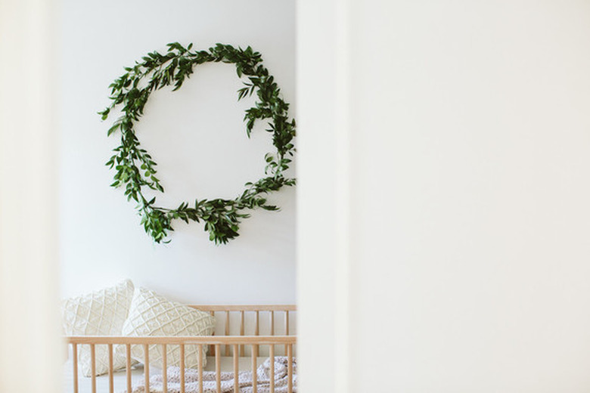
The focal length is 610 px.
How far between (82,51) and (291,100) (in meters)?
1.14

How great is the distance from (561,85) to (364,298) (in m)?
0.65

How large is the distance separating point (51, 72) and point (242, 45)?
203cm

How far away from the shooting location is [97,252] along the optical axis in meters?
3.24

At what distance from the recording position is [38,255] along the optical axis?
1.28 m

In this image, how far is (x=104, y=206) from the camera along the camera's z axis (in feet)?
10.6

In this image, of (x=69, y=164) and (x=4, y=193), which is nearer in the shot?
(x=4, y=193)

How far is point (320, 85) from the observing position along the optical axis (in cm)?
135

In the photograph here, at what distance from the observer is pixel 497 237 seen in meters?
1.36

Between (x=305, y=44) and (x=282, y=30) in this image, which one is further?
(x=282, y=30)

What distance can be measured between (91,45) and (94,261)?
1148 mm

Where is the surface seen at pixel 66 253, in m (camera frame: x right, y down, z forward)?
(-1.21, 0.30, 3.24)

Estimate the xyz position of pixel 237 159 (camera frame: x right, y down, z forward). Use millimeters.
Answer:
(-305, -197, 3221)

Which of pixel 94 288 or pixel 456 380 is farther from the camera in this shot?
pixel 94 288

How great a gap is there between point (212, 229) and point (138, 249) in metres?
0.43

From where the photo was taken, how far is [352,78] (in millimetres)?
1357

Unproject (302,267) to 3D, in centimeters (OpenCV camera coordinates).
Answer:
(2, 16, 135)

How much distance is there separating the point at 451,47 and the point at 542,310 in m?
0.62

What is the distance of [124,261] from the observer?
323 cm

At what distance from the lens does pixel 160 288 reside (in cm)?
323

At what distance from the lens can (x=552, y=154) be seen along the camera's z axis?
138 cm
